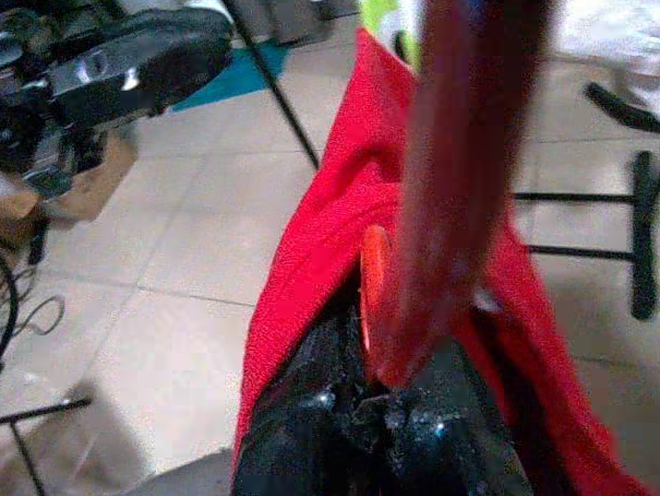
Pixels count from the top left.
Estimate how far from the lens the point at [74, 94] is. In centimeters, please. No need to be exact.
That's 15 centimeters.
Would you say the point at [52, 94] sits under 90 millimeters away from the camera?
no
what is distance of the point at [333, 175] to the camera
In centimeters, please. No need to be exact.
I'd estimate 13 centimeters.
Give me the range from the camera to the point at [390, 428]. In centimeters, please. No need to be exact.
That's 6 centimeters.
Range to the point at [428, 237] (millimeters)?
70 millimeters from the camera.
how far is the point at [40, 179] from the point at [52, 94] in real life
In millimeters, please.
Just about 35 millimeters.
